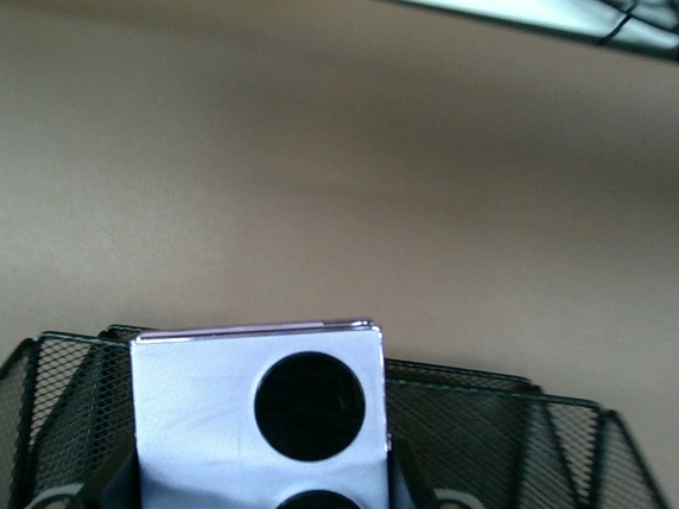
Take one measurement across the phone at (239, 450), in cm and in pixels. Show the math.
Real size ≈ 7.5 cm
Edge pixels: (138, 456), (391, 443)
Size in pixels = sqrt((391 - 138)^2 + (456 - 443)^2) = 253 px
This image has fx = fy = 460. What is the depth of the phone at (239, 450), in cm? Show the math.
Depth = focal length * real size / size in pixels = 460 * 7.5 / 253 = 13.6 cm
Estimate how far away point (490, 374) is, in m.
0.259
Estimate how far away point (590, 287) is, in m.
0.267
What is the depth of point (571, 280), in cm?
26.7
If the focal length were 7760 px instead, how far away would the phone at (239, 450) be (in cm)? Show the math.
Depth = focal length * real size / size in pixels = 7760 * 7.5 / 253 = 230.0 cm
